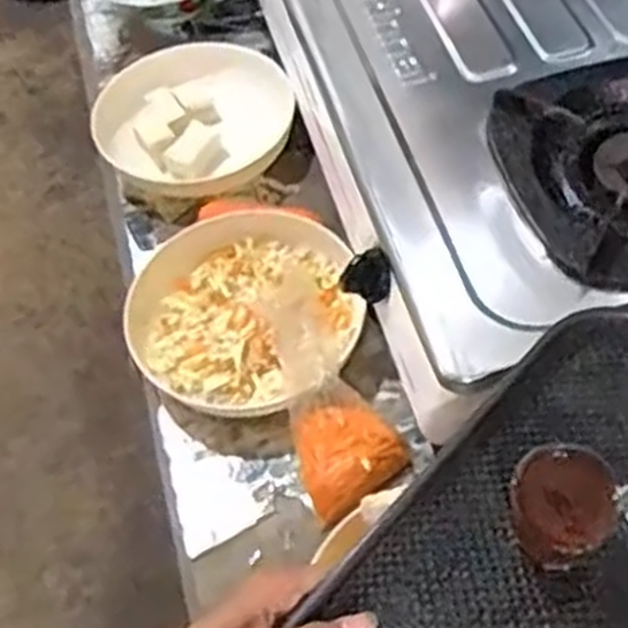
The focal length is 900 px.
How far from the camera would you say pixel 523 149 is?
26.41 inches

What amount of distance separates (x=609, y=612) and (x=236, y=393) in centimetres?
33.2

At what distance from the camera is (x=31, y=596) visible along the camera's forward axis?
1501 millimetres

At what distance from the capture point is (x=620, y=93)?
0.69 metres

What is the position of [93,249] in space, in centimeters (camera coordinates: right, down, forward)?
(-41.9, -12.5, 177.9)

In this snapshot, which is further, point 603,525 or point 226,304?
point 226,304

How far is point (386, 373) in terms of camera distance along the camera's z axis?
71.9 centimetres

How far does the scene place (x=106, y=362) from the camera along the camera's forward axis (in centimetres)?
167.1

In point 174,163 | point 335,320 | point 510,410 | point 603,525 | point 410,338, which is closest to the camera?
point 603,525

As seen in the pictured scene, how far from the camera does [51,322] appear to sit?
171.2cm

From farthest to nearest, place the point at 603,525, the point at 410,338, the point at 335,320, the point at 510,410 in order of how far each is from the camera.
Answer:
the point at 335,320 > the point at 410,338 > the point at 510,410 > the point at 603,525

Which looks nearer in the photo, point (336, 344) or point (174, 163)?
point (336, 344)

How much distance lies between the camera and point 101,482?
150.6 centimetres

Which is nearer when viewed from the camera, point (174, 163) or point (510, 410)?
point (510, 410)

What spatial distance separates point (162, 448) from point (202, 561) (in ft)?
0.32

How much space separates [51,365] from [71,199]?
343 mm

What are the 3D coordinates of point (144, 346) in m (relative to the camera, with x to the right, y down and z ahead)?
(-0.134, 0.025, 0.739)

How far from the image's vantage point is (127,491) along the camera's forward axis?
150.0 centimetres

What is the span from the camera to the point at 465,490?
1.657 ft

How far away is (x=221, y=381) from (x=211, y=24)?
1.507 ft

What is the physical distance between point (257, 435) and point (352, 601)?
0.24 metres

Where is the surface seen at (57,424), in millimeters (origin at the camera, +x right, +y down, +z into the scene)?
(-433, 186, 1597)

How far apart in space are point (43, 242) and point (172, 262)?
108.0cm
